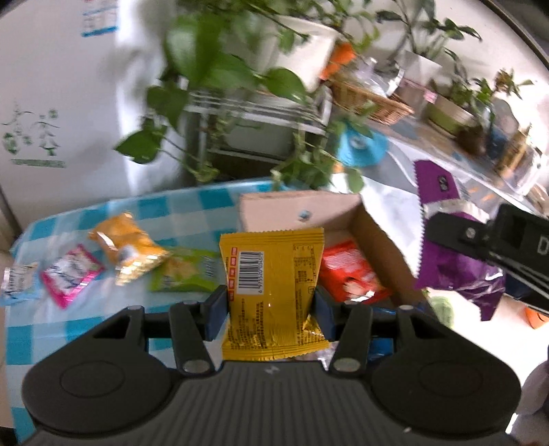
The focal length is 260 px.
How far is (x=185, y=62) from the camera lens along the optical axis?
0.212 meters

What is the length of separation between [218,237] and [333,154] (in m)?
0.247

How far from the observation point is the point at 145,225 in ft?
1.186

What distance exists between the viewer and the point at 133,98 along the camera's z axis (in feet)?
1.007

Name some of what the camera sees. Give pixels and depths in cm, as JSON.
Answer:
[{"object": "red packet", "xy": [349, 274], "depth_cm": 30.0}, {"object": "plain brown cardboard box", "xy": [373, 230], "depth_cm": 35.3}, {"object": "glossy yellow snack packet", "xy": [270, 292], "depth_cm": 14.1}, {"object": "pink packet", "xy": [70, 274], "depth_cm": 25.2}]

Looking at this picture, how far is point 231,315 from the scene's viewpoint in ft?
0.447

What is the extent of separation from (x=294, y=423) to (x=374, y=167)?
49.7 centimetres

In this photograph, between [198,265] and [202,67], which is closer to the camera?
[202,67]

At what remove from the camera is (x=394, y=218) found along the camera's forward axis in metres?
0.553

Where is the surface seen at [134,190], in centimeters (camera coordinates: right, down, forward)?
(-23.9, -7.0, 39.9)

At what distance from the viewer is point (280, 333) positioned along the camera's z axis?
132 millimetres

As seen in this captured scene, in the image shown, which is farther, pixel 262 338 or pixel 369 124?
pixel 369 124

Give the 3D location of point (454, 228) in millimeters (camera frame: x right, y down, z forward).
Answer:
(89, -1, 101)

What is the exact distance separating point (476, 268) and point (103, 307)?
1.134 feet

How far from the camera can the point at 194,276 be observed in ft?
0.966

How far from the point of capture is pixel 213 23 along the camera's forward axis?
0.648 feet

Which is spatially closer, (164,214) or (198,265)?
(198,265)

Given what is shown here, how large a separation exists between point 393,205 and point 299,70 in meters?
0.359
